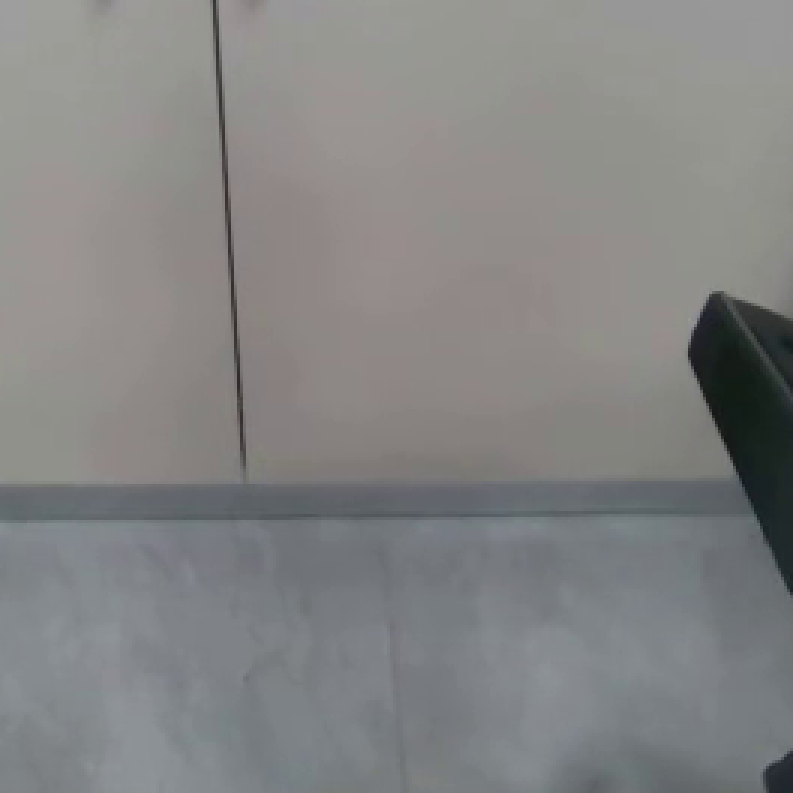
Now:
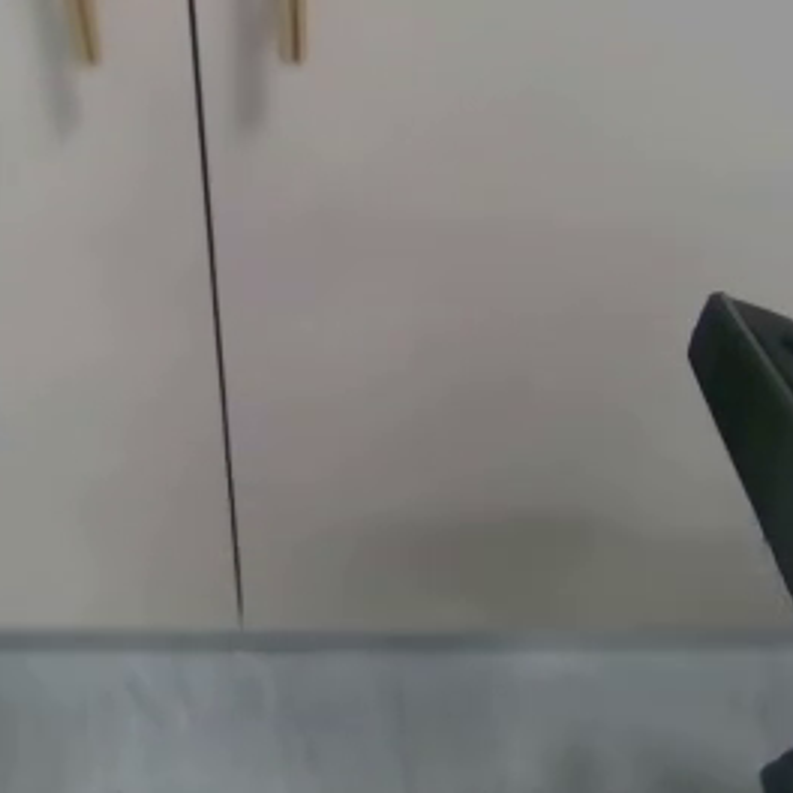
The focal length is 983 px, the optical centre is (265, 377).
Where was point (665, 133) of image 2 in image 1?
[586, 4]
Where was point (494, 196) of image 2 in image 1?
[450, 59]
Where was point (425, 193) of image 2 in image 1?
[394, 56]
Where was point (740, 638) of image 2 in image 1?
[687, 512]
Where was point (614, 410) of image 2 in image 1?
[558, 262]
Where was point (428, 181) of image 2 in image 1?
[396, 45]
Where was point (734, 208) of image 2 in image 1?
[646, 73]
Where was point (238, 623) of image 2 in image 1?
[240, 476]
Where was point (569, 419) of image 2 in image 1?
[520, 271]
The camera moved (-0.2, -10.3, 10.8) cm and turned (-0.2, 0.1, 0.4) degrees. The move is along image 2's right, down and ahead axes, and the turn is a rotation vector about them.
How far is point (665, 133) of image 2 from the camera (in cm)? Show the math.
Same point in image 1: (586, 4)
Lens distortion: small
Without the rotation = (586, 4) rotated by (0.2, -0.1, -0.4) degrees = (582, -2)
Shift in y = -2 − 133 = -135 px
Pixels from centre = -2 − 377 = -379 px
Depth = (focal length × move down − pixels from centre × move ahead) / shift = (983 × (-10.3) − (-379) × 10.8) / (-135) = (-10124.9 − (-4093.2)) / (-135) = -6031.7 / (-135) = 44.7 cm
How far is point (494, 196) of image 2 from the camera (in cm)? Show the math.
Same point in image 1: (450, 59)
Lens distortion: small
Without the rotation = (450, 59) rotated by (0.2, -0.1, -0.4) degrees = (446, 54)
Shift in y = 54 − 196 = -142 px
Pixels from centre = 54 − 377 = -323 px
Depth = (focal length × move down − pixels from centre × move ahead) / shift = (983 × (-10.3) − (-323) × 10.8) / (-142) = (-10124.9 − (-3488.4)) / (-142) = -6636.5 / (-142) = 46.7 cm
